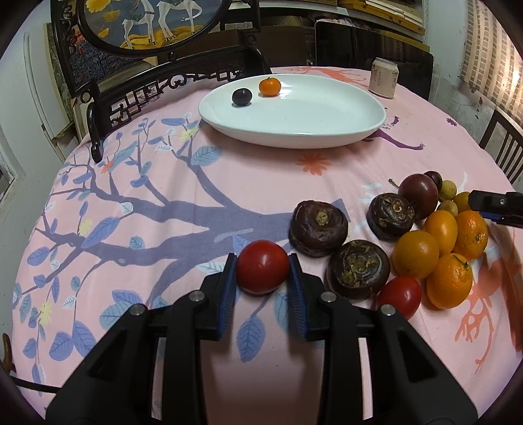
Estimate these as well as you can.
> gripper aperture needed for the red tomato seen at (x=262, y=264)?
1.2 inches
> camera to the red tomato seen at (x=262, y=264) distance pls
4.1 inches
